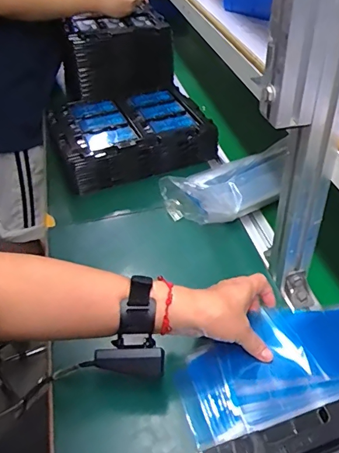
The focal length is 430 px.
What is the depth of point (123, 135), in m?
0.792
